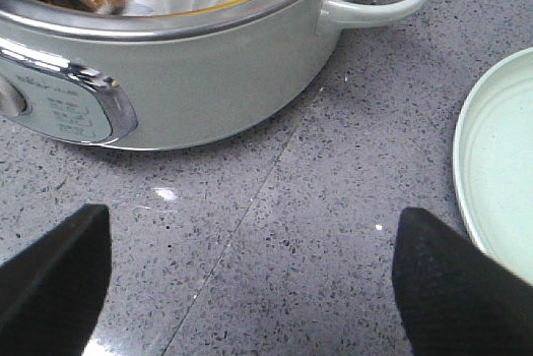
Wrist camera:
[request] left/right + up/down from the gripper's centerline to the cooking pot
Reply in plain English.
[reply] 4.7 centimeters to the left and 1.4 centimeters up should do it.
